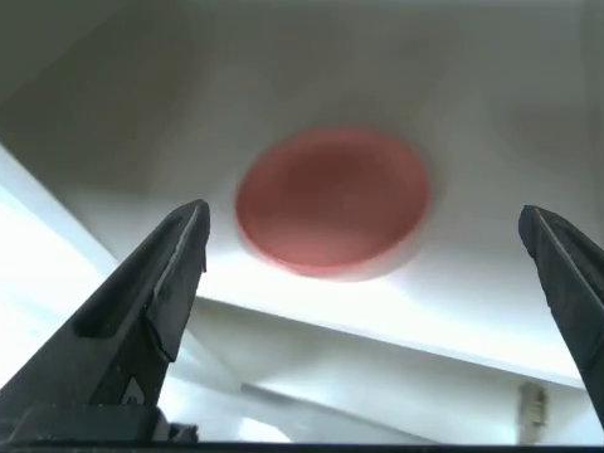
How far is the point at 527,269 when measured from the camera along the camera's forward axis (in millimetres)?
287

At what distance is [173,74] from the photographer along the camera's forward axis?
1.868 ft

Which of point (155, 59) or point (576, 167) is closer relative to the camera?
point (576, 167)

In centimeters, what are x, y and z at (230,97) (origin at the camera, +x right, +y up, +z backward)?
(-8.6, 16.0, -51.9)

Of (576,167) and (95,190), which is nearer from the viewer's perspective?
(576,167)

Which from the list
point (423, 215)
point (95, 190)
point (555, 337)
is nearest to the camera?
point (555, 337)

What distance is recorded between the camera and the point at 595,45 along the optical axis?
1.295 ft

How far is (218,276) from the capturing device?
349 millimetres

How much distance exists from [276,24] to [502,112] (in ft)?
1.22

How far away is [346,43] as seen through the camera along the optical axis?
547mm

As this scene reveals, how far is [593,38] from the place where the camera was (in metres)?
0.41

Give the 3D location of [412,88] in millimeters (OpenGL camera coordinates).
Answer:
(128, 159, -461)

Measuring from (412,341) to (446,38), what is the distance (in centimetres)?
41.0

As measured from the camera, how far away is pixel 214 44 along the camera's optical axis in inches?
23.84

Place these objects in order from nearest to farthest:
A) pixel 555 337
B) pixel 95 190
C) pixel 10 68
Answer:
pixel 555 337
pixel 95 190
pixel 10 68

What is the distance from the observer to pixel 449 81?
1.493 ft

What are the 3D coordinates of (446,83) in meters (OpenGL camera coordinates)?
(0.165, 0.163, -0.453)

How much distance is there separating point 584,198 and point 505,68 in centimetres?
20.4

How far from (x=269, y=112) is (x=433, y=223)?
9.79 inches

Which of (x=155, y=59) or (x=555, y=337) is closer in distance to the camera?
(x=555, y=337)

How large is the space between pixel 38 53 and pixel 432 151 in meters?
0.57

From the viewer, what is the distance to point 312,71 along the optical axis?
20.62 inches

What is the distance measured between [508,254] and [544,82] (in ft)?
0.79
